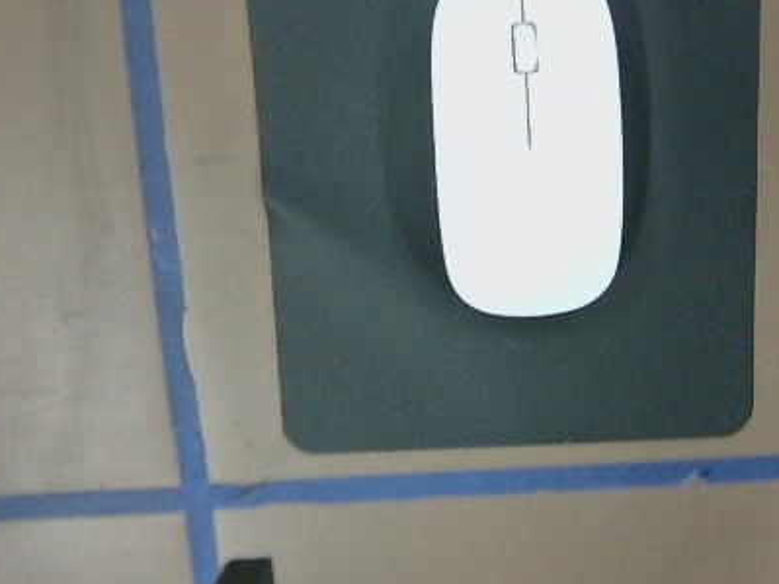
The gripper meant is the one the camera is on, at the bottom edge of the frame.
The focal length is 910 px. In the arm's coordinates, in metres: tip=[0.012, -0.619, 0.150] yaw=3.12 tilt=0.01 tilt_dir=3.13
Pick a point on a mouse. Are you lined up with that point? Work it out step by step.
Mouse: at (524, 47)
Going straight down, the gripper lands at: (507, 360)
Error right in the image ≈ 0.006 m
Error up in the image ≈ 0.105 m
Image right, in the arm's axes = (cos(yaw), sin(yaw)) = (cos(3.12), sin(3.12)) = (-1.000, 0.022)
Image up, in the arm's axes = (-sin(yaw), cos(yaw)) = (-0.022, -1.000)
Move = error right × image right + error up × image up = 0.006 × (-1.000, 0.022) + 0.105 × (-0.022, -1.000) = (-0.008, -0.105) m
New position = tip + move = (0.012, -0.619) + (-0.008, -0.105) = (0.004, -0.724) m
Length of the move = √((-0.008)² + (-0.105)²) = 0.105 m
Lined up (within 0.02 m)? 0.105 ≥ 0.02, so no
